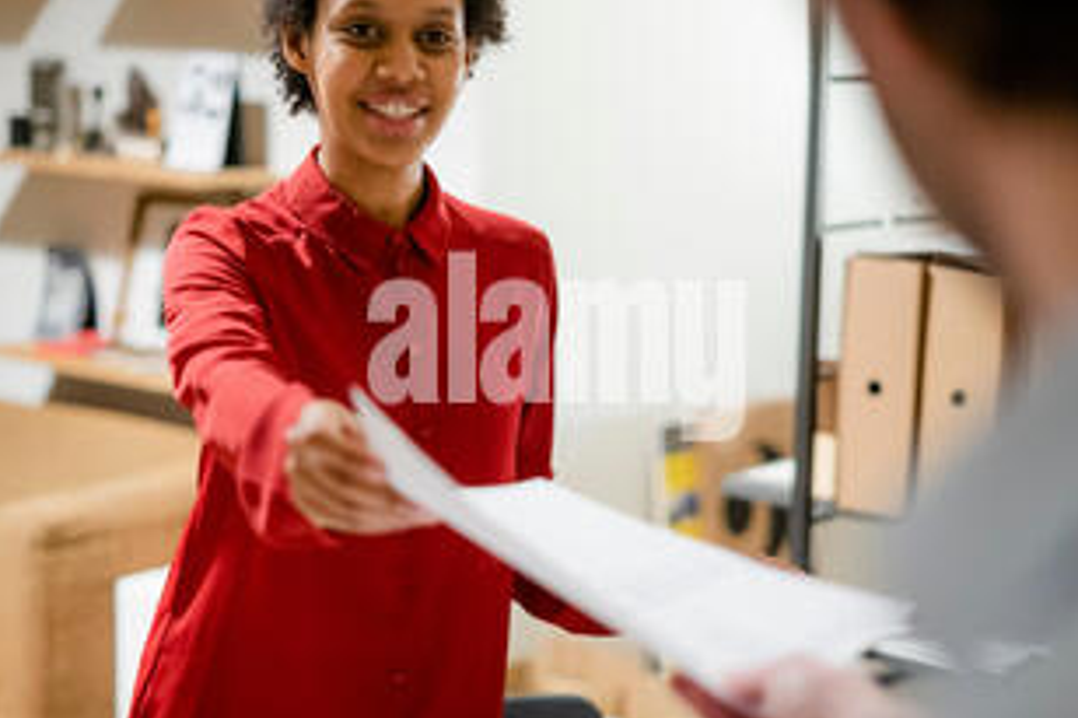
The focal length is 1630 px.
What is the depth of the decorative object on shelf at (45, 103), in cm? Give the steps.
Edge pixels: (48, 57), (42, 149)
Real size ~ 20.2 cm
Size in pixels = sqrt((48 - 42)**2 + (149 - 57)**2) = 92 px
Distance = focal length * real size / size in pixels = 1630 * 20.2 / 92 = 357.9 cm
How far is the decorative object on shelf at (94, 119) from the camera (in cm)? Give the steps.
Edge pixels: (92, 84), (99, 154)
Real size ~ 15.2 cm
Size in pixels = sqrt((99 - 92)**2 + (154 - 84)**2) = 70 px
Distance = focal length * real size / size in pixels = 1630 * 15.2 / 70 = 353.9 cm
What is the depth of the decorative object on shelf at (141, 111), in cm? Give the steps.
Edge pixels: (133, 65), (140, 156)
Real size ~ 19.2 cm
Size in pixels = sqrt((140 - 133)**2 + (156 - 65)**2) = 91 px
Distance = focal length * real size / size in pixels = 1630 * 19.2 / 91 = 343.9 cm
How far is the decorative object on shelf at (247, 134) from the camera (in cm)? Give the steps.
Edge pixels: (249, 100), (246, 168)
Real size ~ 14.0 cm
Size in pixels = sqrt((249 - 246)**2 + (168 - 100)**2) = 68 px
Distance = focal length * real size / size in pixels = 1630 * 14.0 / 68 = 335.6 cm
